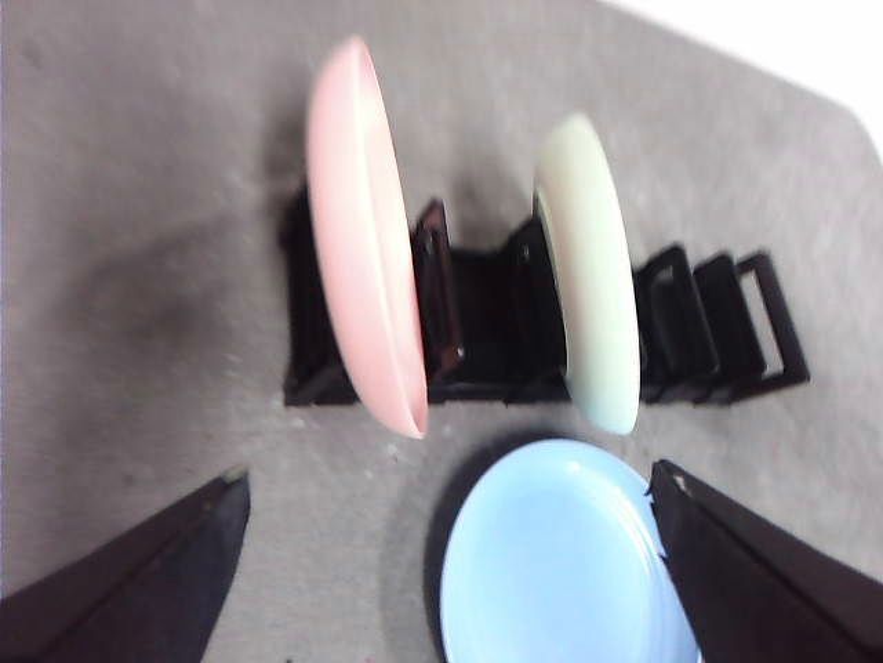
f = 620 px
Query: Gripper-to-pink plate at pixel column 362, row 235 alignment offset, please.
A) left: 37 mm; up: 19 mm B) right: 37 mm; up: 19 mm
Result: A) left: 37 mm; up: 19 mm
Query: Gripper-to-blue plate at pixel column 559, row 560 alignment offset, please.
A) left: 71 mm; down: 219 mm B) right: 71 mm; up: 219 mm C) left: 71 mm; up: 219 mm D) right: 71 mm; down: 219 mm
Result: D) right: 71 mm; down: 219 mm
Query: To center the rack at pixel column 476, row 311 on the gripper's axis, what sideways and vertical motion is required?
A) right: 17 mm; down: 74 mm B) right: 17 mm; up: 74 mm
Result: A) right: 17 mm; down: 74 mm
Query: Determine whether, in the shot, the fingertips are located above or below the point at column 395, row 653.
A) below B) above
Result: B) above
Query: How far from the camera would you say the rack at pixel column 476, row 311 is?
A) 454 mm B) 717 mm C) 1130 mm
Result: A) 454 mm
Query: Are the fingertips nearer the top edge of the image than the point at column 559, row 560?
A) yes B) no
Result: A) yes
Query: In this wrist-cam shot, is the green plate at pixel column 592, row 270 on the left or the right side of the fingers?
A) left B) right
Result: B) right
